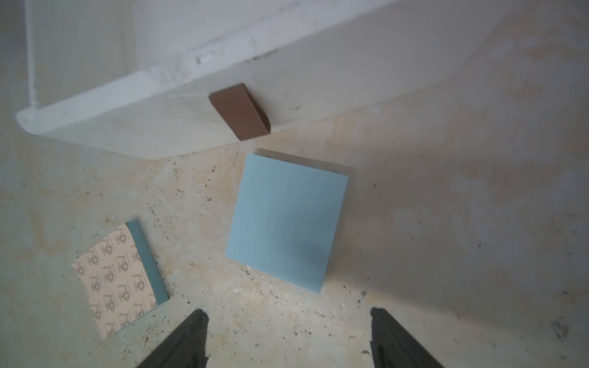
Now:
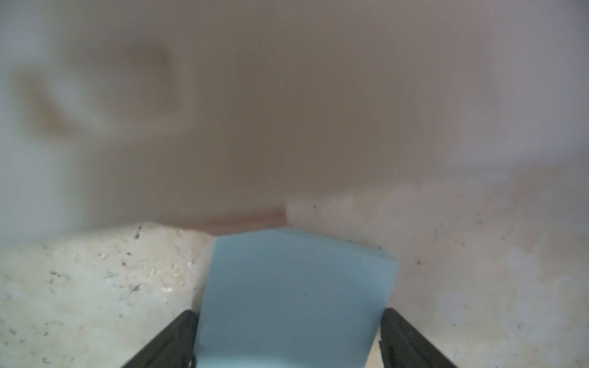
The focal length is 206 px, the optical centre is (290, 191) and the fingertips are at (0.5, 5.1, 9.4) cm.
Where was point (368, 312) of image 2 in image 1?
[330, 208]
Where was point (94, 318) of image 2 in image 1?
[190, 215]
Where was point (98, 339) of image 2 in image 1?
[190, 227]
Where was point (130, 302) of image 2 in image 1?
[206, 207]
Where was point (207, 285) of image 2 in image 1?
[239, 192]
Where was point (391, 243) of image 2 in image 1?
[352, 171]
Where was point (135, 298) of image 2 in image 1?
[208, 205]
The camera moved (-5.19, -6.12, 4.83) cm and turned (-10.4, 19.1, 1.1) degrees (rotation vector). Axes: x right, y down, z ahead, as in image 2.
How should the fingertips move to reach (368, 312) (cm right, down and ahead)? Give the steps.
Same point in image 1: (330, 208)
Lens distortion: small
Corrected for the turn = (330, 208) rotated by (10.4, -19.1, -1.1) degrees = (260, 170)
Parallax in y = 170 − 312 = -142 px
Pixels from centre = 170 − 191 = -21 px
Depth = (focal length × move down − pixels from centre × move ahead) ÷ parallax = (206 × (-6.12) − (-21) × 4.83) ÷ (-142) = (-1260.72 − (-101.43)) ÷ (-142) = -1159.29 ÷ (-142) = 8.2 cm
Right of the camera ≈ 3.1 cm
Down from the camera ≈ 4.5 cm
From the fingertips = (right, down, depth) − fingertips = (3.1, 4.5, 8.2) − (0.5, 5.1, 9.4) = (2.6, -0.6, -1.2) cm
Between the fingers? maybe
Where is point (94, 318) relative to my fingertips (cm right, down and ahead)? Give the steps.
Same point in image 1: (190, 215)
Lens distortion: small
Corrected for the turn = (190, 215) rotated by (10.4, -19.1, -1.1) degrees = (85, 182)
Parallax in y = 182 − 318 = -136 px
Pixels from centre = 182 − 191 = -9 px
Depth = (focal length × move down − pixels from centre × move ahead) ÷ parallax = (206 × (-6.12) − (-9) × 4.83) ÷ (-136) = (-1260.72 − (-43.47)) ÷ (-136) = -1217.25 ÷ (-136) = 9.0 cm
Right of the camera ≈ -8.6 cm
Down from the camera ≈ 5.2 cm
From the fingertips = (right, down, depth) − fingertips = (-8.6, 5.2, 9.0) − (0.5, 5.1, 9.4) = (-9.1, 0.1, -0.4) cm
Between the fingers? no
